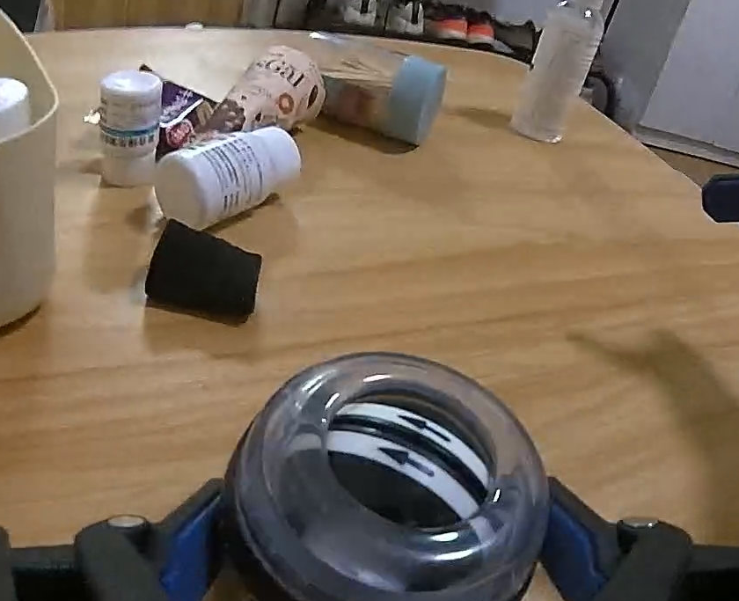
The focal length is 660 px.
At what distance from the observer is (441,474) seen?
0.12 metres

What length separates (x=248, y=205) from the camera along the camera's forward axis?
263mm

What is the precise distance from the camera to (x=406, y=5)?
1.83 meters

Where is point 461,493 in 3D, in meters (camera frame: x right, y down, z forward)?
(0.018, 0.037, 0.121)

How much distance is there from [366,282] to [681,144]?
221.9 centimetres

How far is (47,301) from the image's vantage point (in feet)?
0.68

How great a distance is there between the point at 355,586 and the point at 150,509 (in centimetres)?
8.0

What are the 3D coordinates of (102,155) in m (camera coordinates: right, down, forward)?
(-0.116, -0.064, 0.266)

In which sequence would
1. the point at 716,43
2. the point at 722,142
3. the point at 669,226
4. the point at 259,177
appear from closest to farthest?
the point at 259,177
the point at 669,226
the point at 716,43
the point at 722,142

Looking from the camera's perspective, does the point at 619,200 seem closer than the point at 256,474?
No

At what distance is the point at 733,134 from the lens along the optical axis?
6.945 ft

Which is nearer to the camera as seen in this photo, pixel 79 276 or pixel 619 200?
pixel 79 276

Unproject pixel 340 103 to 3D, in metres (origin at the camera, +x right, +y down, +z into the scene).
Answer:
(-0.017, -0.109, 0.353)

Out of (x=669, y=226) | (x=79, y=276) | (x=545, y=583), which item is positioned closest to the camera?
(x=545, y=583)

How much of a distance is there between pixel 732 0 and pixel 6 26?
7.201 ft

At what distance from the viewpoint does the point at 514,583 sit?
11.1cm

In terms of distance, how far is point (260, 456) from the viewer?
0.12 metres

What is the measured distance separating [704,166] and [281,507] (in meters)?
2.42

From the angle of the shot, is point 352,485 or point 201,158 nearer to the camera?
point 352,485

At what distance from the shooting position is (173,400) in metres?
0.19

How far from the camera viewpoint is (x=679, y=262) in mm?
338

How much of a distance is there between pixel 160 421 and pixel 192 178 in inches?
3.79

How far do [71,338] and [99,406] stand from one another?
0.100 feet
